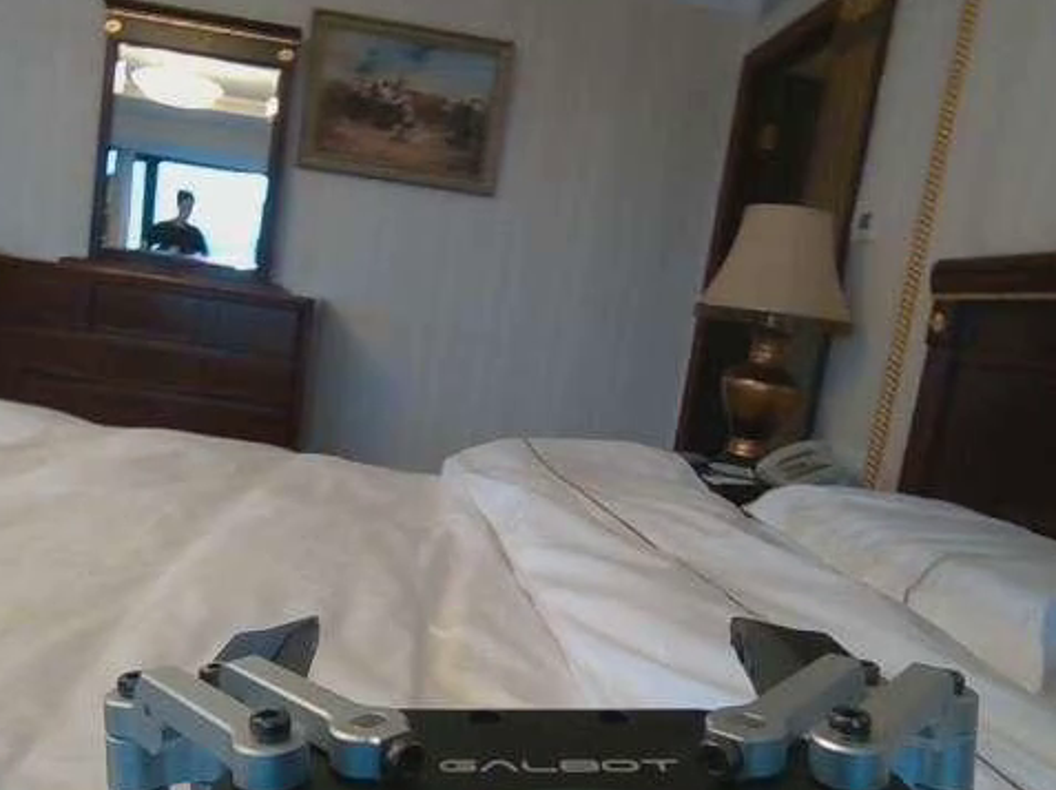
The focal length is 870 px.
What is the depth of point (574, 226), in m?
3.62
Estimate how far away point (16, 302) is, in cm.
298.5
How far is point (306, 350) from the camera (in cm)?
310.4
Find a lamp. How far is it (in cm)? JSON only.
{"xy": [773, 279], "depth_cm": 228.8}
